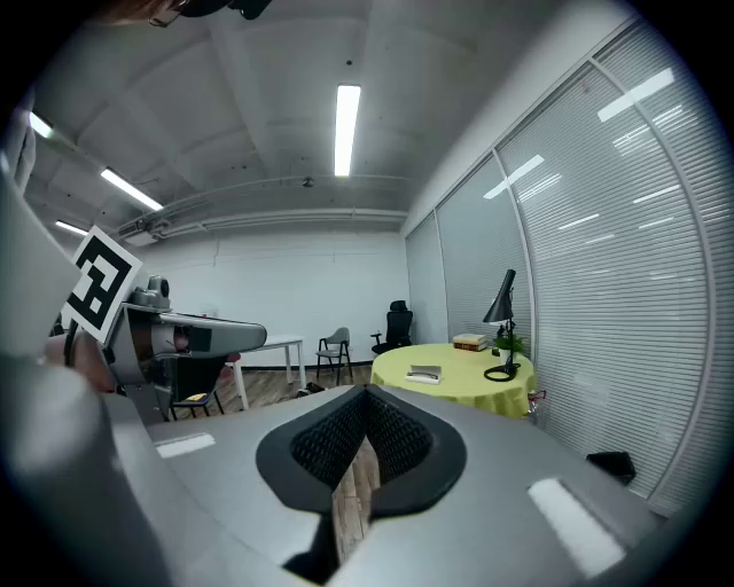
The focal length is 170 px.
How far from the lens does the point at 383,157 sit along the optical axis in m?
2.615

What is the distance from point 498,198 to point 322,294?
112.17 inches

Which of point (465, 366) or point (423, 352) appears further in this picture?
point (423, 352)

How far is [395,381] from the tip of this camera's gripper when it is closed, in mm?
781

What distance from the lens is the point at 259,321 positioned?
9.491ft

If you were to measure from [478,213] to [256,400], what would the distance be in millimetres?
3199

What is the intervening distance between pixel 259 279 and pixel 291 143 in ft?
7.887

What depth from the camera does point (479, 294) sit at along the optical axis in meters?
1.466

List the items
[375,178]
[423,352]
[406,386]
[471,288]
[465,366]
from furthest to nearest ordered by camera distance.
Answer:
[375,178] → [471,288] → [423,352] → [465,366] → [406,386]

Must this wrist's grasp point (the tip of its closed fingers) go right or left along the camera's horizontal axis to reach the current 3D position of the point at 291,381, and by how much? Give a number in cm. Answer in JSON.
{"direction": "left", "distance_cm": 113.7}

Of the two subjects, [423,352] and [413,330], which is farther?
[413,330]

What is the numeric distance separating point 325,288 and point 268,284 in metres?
1.076

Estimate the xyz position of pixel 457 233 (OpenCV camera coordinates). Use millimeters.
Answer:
(997, -688, 1741)

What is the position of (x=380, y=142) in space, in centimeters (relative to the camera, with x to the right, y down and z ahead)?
(19.9, -235.1, 216.1)

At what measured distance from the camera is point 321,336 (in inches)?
119.32

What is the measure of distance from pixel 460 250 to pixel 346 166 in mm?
1679

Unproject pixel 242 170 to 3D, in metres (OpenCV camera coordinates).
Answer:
(-2.351, -2.359, 2.426)

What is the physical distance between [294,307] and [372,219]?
214.3cm

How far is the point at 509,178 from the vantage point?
0.980 meters

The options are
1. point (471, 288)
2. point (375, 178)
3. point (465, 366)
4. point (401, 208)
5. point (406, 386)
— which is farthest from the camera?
point (401, 208)

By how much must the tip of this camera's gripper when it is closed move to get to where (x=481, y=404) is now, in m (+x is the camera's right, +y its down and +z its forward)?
(0.453, 0.375, 0.434)

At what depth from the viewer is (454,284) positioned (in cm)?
184.6

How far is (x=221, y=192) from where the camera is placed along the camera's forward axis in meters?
2.611

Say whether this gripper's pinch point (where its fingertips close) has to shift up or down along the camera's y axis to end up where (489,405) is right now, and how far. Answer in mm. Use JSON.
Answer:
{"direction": "down", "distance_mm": 384}

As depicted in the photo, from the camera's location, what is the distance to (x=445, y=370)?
852mm

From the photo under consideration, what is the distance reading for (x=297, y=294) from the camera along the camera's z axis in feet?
9.985

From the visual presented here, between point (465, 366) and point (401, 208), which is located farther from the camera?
point (401, 208)
